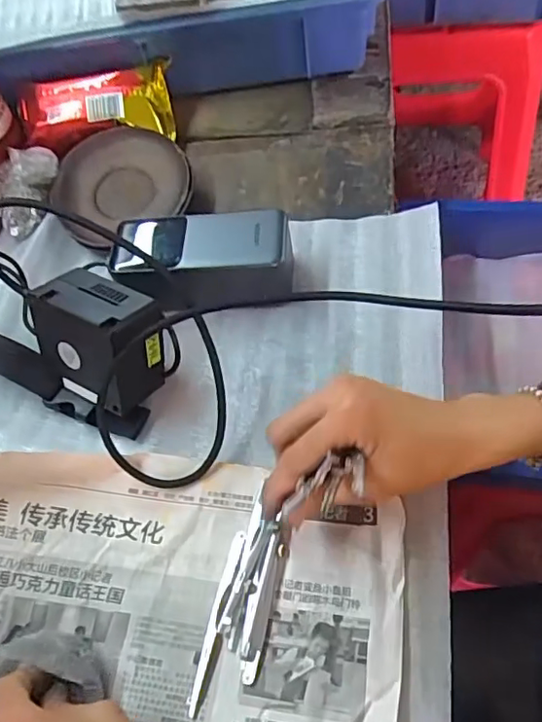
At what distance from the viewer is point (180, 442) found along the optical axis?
1.273ft

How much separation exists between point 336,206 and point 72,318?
23.1 centimetres

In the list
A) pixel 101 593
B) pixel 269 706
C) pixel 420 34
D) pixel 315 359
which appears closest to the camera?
pixel 269 706

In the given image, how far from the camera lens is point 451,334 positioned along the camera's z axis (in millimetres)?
577

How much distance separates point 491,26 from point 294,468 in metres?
0.78

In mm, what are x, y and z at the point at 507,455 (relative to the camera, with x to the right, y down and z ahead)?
(125, 51, 308)

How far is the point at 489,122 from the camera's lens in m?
1.30

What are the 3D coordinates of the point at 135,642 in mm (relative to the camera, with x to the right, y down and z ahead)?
(-77, 161, 319)

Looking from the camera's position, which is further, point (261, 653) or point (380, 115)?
point (380, 115)

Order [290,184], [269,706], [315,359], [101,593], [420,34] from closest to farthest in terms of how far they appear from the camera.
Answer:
1. [269,706]
2. [101,593]
3. [315,359]
4. [290,184]
5. [420,34]

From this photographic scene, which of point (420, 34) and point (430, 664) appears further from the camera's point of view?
point (420, 34)

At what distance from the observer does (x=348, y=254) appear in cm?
45.3

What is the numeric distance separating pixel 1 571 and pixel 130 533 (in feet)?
0.27

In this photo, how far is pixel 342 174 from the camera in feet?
1.62

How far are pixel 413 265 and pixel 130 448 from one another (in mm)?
239

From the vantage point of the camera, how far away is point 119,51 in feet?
1.70

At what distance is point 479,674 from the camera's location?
0.43m

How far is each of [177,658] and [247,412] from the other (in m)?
0.16

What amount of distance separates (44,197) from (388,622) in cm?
42.3

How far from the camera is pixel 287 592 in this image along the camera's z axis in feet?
1.08

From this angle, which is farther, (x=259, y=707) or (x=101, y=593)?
(x=101, y=593)

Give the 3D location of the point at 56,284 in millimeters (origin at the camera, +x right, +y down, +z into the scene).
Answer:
(-139, -48, 377)

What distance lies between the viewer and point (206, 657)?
31.2 cm
